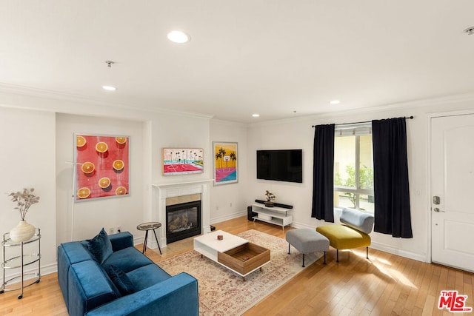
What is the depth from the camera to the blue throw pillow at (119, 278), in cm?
206.4
